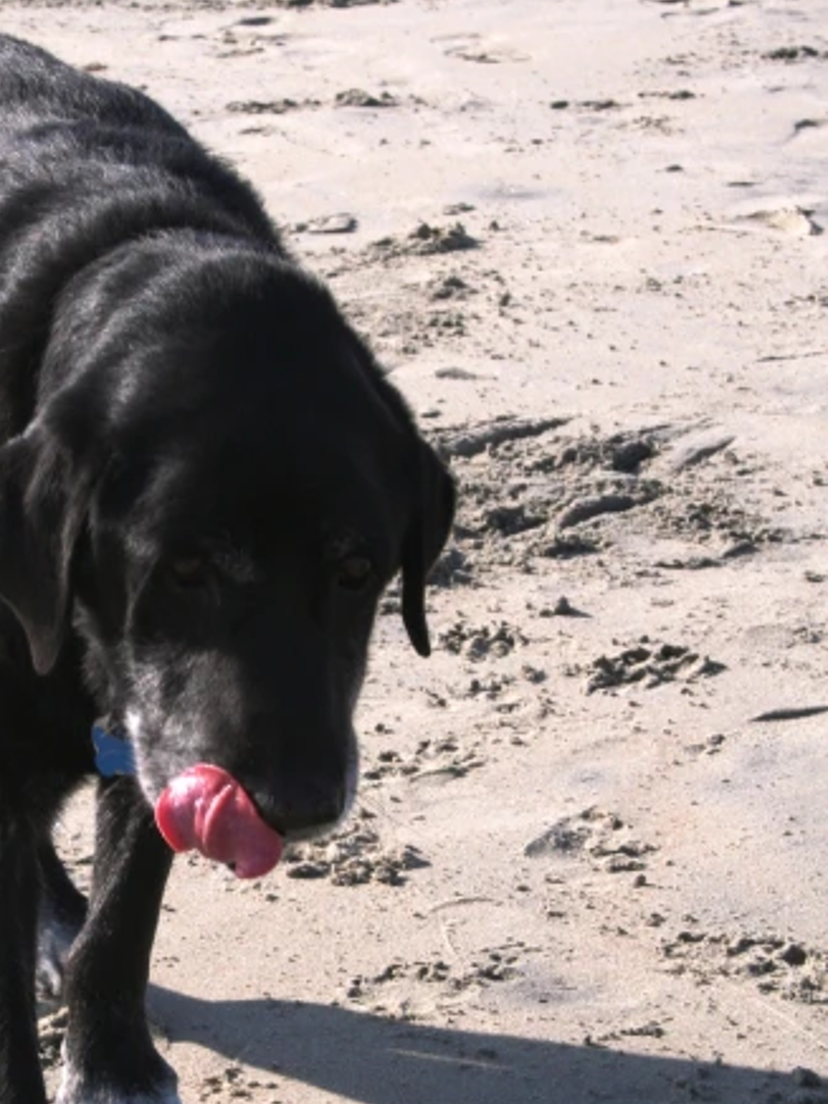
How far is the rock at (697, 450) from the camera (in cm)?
622.7
